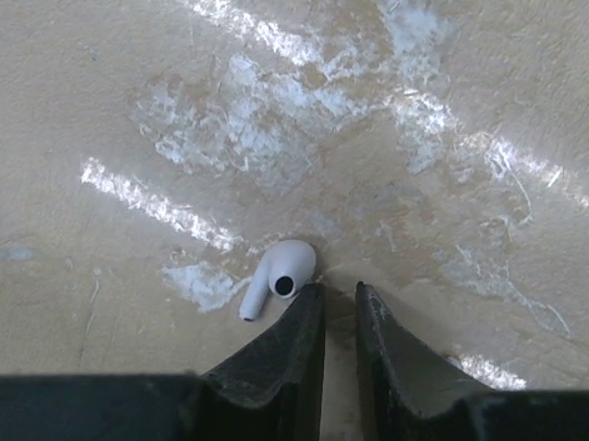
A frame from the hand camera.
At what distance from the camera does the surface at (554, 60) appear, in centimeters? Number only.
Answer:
13.3
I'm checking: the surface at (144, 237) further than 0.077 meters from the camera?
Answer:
yes
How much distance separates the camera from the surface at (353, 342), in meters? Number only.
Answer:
0.152
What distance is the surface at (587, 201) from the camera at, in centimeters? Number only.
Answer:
13.5
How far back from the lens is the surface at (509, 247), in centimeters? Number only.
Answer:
14.0
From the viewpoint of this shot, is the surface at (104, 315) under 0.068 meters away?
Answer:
no
